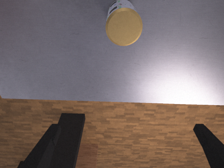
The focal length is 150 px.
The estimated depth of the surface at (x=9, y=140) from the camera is 2168 millimetres.
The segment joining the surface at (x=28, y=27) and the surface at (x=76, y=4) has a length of 143 millimetres.
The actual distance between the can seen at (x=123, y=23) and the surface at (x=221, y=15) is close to 273 millimetres.
